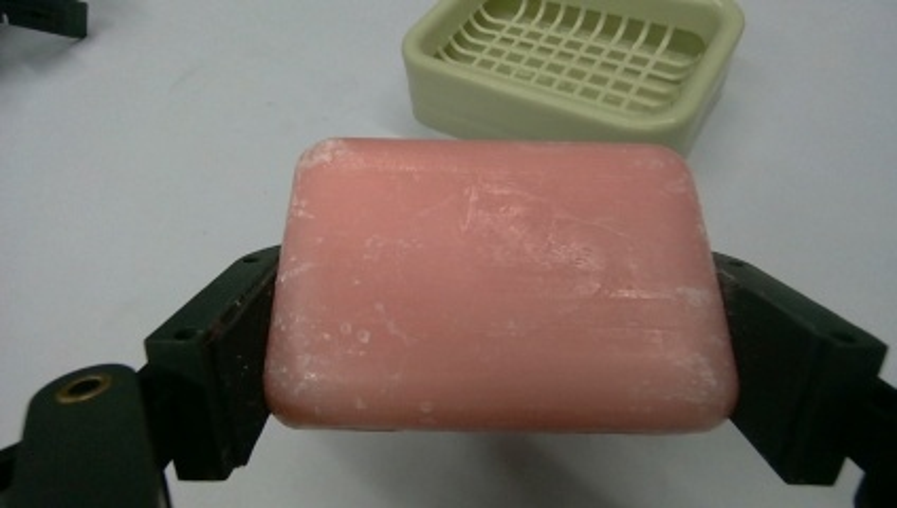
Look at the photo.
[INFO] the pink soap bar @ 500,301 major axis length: 72 millimetres
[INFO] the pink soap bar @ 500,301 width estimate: 50 millimetres
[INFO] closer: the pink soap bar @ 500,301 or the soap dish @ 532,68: The pink soap bar
